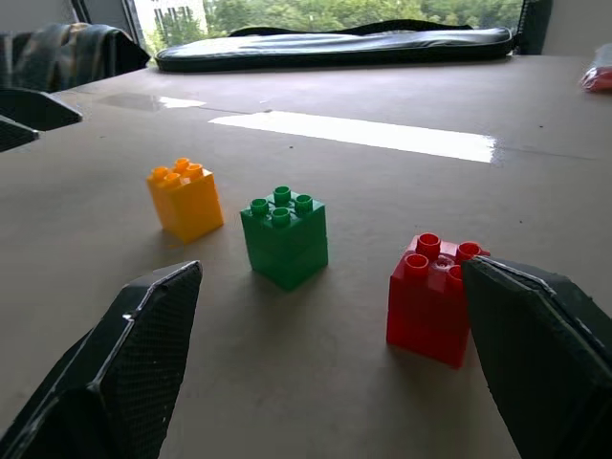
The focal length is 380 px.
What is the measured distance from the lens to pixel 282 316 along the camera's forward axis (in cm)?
17.5

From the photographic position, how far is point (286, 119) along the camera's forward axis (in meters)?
0.408

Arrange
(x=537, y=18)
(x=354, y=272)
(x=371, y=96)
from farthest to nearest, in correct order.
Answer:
(x=537, y=18), (x=371, y=96), (x=354, y=272)

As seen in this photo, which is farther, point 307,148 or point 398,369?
point 307,148

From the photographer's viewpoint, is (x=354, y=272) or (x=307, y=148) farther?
(x=307, y=148)

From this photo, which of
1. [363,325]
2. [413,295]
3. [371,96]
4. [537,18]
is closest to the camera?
[413,295]

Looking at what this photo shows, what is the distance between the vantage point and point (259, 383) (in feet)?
0.480

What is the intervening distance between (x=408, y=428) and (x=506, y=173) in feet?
0.663

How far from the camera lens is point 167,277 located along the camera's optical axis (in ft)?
0.274

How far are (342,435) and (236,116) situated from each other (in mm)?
381

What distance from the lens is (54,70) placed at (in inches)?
32.60

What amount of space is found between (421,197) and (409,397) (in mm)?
144

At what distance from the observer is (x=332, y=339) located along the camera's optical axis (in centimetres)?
16.1

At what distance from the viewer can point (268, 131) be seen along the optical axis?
1.255 feet

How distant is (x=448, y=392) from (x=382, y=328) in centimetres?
3.7

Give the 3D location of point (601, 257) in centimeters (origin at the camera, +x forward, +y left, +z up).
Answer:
(18.1, -14.6, -1.4)

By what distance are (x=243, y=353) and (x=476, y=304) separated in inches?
3.99

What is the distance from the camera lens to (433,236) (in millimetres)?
140

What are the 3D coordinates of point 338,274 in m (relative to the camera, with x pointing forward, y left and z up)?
(0.194, -0.020, -0.024)

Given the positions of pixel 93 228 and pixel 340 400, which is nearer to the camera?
pixel 340 400

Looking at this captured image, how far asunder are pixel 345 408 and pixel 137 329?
9.4 centimetres

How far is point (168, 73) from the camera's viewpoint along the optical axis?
2.467 feet

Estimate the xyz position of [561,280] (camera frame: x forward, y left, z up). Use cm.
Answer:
(7.3, -5.1, -1.0)
